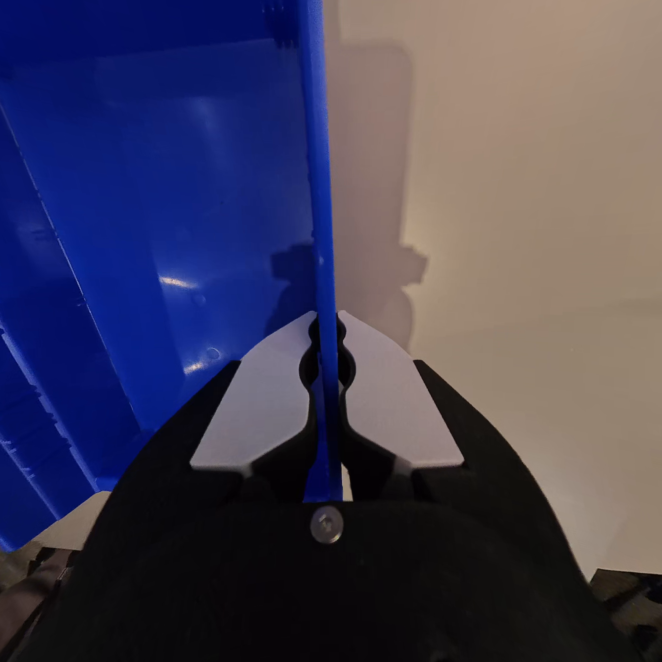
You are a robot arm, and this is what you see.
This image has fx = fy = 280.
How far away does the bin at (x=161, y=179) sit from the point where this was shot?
I'd say 16.3 centimetres.
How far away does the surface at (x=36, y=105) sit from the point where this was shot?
I'd say 15.3 centimetres.
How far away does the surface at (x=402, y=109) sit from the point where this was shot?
I'd say 14.0 centimetres.
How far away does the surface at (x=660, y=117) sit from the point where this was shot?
I'd say 13.0 centimetres.
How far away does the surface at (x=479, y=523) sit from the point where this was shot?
I'd say 5.4 centimetres.
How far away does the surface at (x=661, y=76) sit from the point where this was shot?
I'd say 12.5 centimetres.
